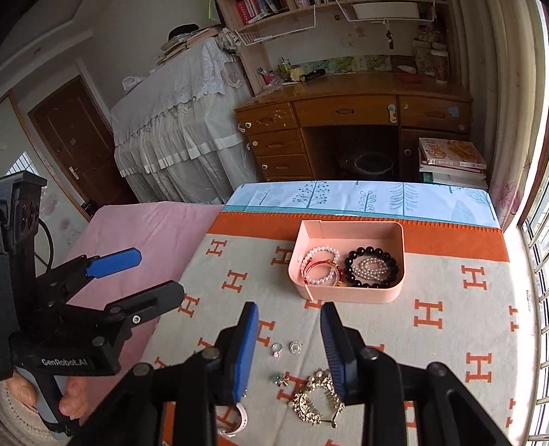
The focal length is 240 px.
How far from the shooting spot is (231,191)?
1.583m

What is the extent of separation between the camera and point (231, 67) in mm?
1199

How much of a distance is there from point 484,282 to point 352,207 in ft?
0.990

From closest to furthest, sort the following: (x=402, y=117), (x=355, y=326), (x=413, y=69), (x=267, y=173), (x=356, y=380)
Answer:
(x=356, y=380)
(x=355, y=326)
(x=402, y=117)
(x=413, y=69)
(x=267, y=173)

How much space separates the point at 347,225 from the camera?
392 mm

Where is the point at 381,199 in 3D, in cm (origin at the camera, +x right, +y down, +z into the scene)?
(22.5, -5.3, 46.3)

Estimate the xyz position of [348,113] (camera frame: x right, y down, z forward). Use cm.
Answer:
(32.8, -51.3, 96.3)

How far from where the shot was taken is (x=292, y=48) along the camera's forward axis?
4.057ft

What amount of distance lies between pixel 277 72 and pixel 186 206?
108.3 centimetres

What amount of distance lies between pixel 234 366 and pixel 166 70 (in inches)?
71.90

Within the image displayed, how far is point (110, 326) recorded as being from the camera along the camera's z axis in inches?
3.66

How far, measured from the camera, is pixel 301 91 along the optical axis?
107.9 cm

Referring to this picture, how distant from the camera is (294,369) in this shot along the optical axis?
285 mm

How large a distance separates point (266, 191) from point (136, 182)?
6.542 ft

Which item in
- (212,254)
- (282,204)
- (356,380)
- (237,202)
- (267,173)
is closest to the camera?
(356,380)

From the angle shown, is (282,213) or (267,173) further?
(267,173)

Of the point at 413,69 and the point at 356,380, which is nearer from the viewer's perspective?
the point at 356,380

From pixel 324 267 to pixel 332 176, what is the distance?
120.1 cm

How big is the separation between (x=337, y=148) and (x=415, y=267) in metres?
1.257

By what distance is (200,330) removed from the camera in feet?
1.260

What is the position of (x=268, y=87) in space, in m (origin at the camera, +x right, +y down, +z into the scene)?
(-0.049, -0.846, 1.296)

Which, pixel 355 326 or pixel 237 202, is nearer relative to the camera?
pixel 355 326

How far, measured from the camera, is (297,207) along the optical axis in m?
0.532
